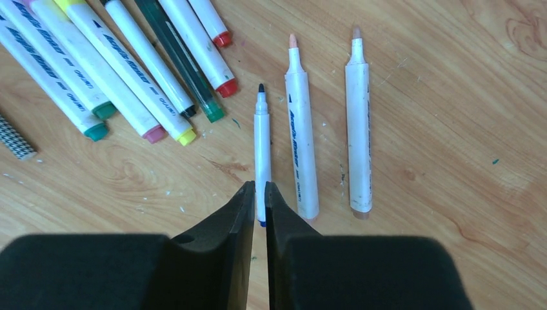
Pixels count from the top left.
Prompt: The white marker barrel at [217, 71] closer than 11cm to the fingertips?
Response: Yes.

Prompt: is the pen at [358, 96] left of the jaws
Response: No.

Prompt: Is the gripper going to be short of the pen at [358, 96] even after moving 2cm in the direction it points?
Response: Yes.

